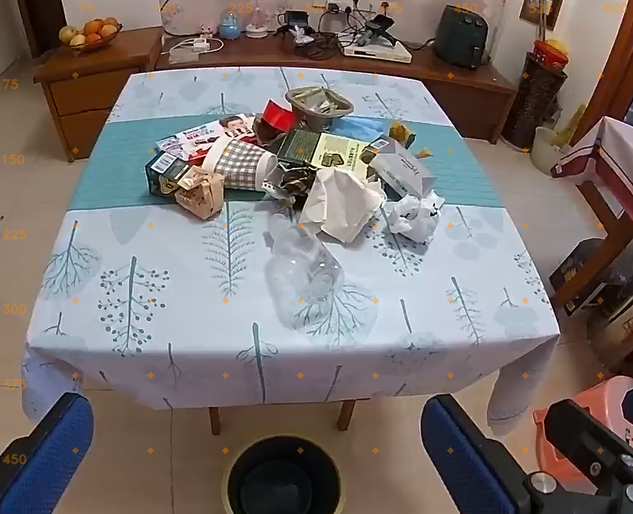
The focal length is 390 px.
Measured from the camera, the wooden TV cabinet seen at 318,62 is 151 centimeters away.
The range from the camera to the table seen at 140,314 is 38 centimeters.
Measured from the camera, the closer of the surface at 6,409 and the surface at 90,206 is the surface at 90,206.
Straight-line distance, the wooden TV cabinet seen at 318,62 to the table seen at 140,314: 145 centimeters.
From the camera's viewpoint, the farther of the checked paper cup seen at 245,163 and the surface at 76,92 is the surface at 76,92.
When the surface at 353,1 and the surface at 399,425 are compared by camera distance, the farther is the surface at 353,1.
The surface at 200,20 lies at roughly 157 centimeters from the camera.
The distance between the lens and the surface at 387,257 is 47 centimeters.
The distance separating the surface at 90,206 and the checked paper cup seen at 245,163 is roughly 22 centimeters.
